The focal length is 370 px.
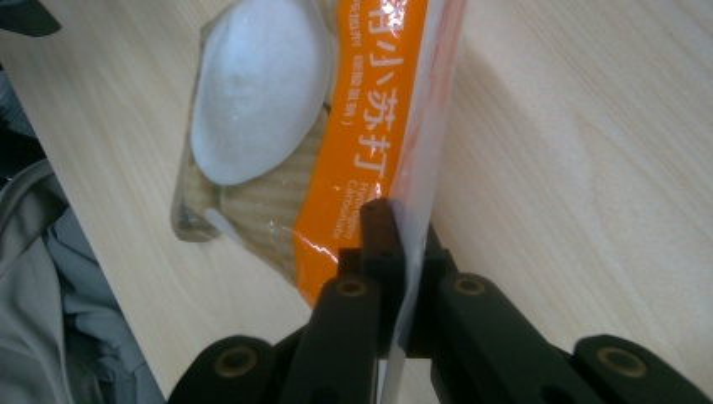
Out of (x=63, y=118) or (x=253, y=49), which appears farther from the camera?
(x=63, y=118)

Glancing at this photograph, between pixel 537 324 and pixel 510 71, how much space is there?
10.7cm

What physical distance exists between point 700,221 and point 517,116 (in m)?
0.076

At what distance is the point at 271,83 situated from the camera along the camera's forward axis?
0.527ft

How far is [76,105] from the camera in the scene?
0.778ft

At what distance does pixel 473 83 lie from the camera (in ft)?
0.525

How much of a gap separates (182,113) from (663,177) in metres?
0.233

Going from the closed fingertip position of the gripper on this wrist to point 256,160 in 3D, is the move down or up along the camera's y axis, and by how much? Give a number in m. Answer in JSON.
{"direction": "up", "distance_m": 0.025}

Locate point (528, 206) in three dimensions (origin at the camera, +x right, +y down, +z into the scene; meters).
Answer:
(0.073, 0.002, 0.153)

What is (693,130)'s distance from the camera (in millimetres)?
136

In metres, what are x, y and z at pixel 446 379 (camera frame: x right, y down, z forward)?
(0.017, 0.033, 0.067)

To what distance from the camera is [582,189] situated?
14.7 centimetres

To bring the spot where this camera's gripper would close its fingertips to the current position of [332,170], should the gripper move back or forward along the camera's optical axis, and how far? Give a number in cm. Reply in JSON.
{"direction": "forward", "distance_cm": 2.8}

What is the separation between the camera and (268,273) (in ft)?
0.626

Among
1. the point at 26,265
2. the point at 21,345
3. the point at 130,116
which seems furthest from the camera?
the point at 26,265

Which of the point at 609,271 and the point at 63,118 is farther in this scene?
the point at 63,118

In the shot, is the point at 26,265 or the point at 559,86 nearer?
the point at 559,86

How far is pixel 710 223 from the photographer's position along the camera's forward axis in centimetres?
13.4

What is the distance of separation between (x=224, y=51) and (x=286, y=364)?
0.152 metres

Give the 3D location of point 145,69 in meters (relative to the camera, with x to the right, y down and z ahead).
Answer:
(-0.127, -0.079, 0.219)

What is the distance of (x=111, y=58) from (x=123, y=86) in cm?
2.1

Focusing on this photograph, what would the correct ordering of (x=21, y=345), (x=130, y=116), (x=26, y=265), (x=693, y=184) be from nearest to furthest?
(x=693, y=184) < (x=130, y=116) < (x=21, y=345) < (x=26, y=265)

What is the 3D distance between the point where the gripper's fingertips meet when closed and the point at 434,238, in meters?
0.025

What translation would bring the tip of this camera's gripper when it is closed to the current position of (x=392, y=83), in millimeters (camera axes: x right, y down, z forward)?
(3, -46, 10)

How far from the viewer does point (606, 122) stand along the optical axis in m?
0.144

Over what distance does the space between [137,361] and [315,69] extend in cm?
24.4

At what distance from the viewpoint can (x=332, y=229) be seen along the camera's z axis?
135mm
